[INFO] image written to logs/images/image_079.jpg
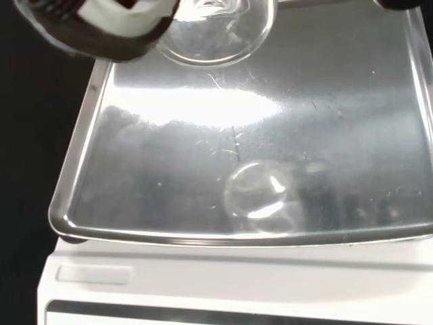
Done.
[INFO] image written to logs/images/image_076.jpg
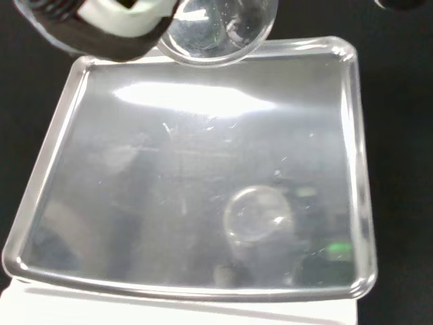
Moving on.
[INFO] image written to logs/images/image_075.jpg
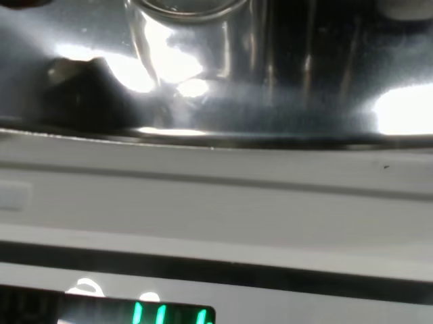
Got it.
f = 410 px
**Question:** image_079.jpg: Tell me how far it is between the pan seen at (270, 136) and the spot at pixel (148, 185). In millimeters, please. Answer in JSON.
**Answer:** {"estimate_mm": 66}

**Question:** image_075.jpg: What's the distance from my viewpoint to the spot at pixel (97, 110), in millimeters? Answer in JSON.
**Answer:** {"estimate_mm": 117}

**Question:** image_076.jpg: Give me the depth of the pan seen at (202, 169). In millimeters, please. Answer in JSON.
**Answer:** {"estimate_mm": 232}

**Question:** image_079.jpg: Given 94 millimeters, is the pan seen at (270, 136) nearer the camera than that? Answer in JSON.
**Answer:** {"estimate": false}

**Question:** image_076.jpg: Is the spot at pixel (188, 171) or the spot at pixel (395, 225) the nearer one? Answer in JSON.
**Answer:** {"estimate": "spot at pixel (395, 225)"}

